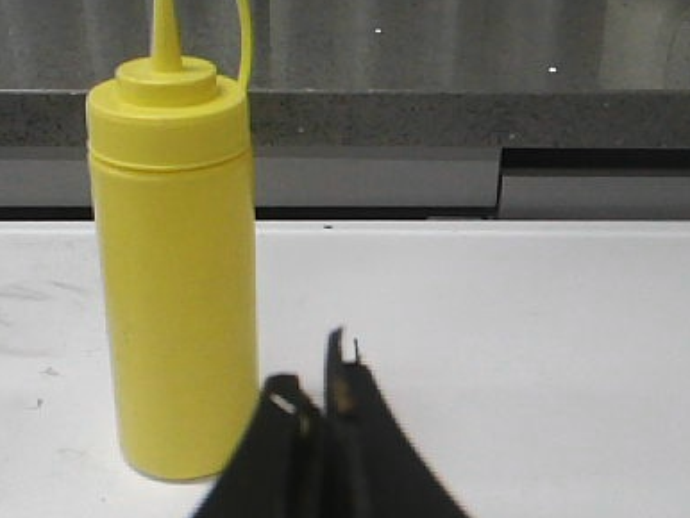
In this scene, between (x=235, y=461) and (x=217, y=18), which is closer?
(x=235, y=461)

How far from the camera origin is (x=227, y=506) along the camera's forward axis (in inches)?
3.23

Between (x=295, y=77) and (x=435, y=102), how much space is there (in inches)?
3.80

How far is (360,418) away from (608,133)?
1.683ft

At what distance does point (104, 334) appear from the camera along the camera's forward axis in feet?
1.55

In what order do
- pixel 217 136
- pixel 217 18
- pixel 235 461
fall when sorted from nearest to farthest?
pixel 235 461 → pixel 217 136 → pixel 217 18

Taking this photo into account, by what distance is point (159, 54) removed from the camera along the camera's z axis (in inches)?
12.45

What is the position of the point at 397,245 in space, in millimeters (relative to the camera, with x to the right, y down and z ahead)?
(34, -9, 571)

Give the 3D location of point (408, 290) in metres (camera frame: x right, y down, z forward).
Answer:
(0.037, 0.018, 0.521)

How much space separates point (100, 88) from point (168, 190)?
0.05m

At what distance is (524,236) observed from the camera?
0.58 metres

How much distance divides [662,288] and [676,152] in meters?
0.12

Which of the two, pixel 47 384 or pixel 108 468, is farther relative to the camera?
pixel 47 384

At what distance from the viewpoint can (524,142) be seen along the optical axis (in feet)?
1.88

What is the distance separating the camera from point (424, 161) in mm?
593

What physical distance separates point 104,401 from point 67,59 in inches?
11.79

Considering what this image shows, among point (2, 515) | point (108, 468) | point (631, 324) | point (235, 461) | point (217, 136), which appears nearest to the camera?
point (235, 461)

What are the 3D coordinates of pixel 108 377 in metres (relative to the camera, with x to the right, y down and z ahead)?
(-0.118, 0.059, 0.439)

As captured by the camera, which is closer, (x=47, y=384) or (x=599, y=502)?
(x=599, y=502)

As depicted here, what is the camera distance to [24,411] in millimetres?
415

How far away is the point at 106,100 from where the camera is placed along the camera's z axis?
0.31m

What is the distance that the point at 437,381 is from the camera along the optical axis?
0.44 m

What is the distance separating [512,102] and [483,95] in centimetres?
1.9
